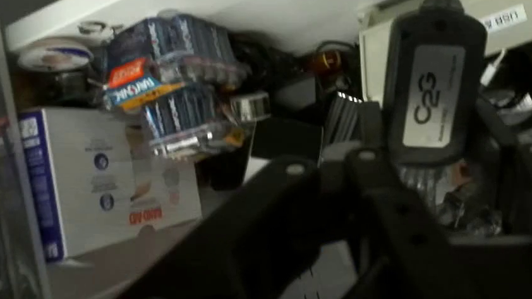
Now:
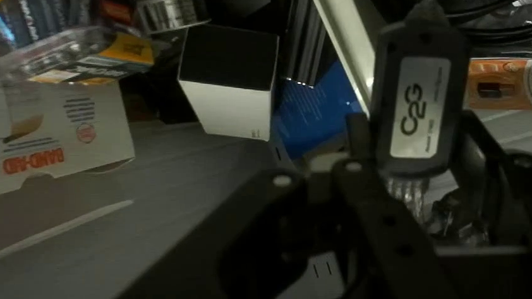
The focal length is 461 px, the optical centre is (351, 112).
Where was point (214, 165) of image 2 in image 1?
hidden
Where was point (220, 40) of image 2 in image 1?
[278, 129]
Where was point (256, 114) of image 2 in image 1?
hidden
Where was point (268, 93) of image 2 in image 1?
hidden
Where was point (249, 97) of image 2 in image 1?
hidden
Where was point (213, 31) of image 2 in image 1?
[274, 122]
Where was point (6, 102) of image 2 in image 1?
[133, 171]
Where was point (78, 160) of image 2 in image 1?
[170, 218]
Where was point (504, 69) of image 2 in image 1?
hidden
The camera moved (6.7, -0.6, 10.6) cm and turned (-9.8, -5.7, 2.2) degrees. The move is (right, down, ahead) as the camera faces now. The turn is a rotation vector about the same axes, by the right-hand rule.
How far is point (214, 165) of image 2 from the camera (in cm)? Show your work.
In image 1: hidden, so can't triangulate
Depth by eye ≈ 44.3 cm
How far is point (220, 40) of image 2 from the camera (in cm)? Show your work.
In image 1: (278, 129)
Lens distortion: small
Corrected for the turn = (278, 129) rotated by (9.8, 5.7, -2.2) degrees = (323, 52)
Shift in x = 323 − 220 = 103 px
Pixels from centre = 323 − 351 = -28 px
Depth = (focal length × move right − pixels from centre × move ahead) ÷ shift = (461 × 6.7 − (-28) × 10.6) ÷ 103 = (3088.7 − (-296.8)) ÷ 103 = 3385.5 ÷ 103 = 32.9 cm
